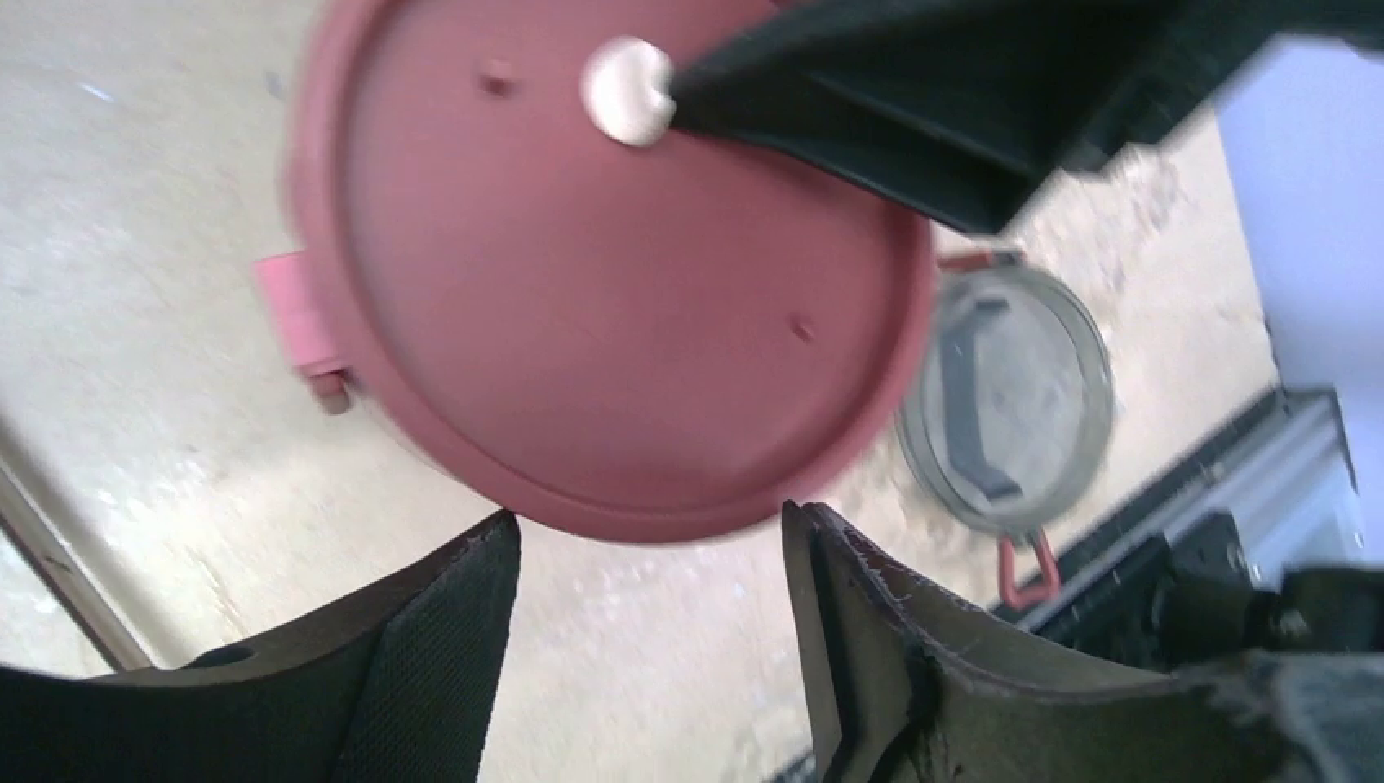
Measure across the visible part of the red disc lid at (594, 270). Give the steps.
Physical span ≈ 13.5 cm
Edge pixels: (312, 270), (931, 270)
Span in pixels = 931 − 312 = 619 px
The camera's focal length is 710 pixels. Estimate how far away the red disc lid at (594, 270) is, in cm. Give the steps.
Distance from the camera = focal length × physical span / span in pixels = 710 × 13.5 / 619 = 15.5 cm
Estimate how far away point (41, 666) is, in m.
0.231
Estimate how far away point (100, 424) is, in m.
0.239
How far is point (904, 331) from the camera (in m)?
0.172
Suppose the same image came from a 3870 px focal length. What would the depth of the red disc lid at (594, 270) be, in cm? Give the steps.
Distance from the camera = focal length × physical span / span in pixels = 3870 × 13.5 / 619 = 84.4 cm
